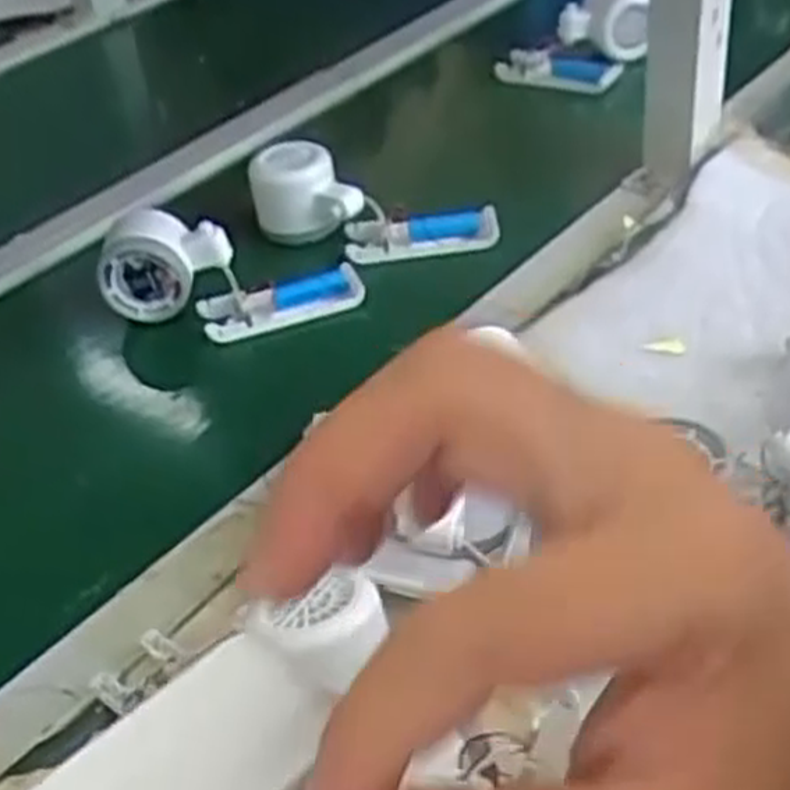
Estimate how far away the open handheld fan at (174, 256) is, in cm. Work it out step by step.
Edge pixels: (104, 239), (358, 308)
Actual size ≈ 17.1 cm
Apparent size = √((358 − 104)² + (308 − 239)²) = 263 px
Focal length ≈ 1080 px
Distance = focal length × actual size ÷ apparent size = 1080 × 17.1 ÷ 263 = 70.2 cm
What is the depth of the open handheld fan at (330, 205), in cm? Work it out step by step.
Edge pixels: (249, 161), (497, 244)
Actual size ≈ 18.3 cm
Apparent size = √((497 − 249)² + (244 − 161)²) = 262 px
Distance = focal length × actual size ÷ apparent size = 1080 × 18.3 ÷ 262 = 75.4 cm
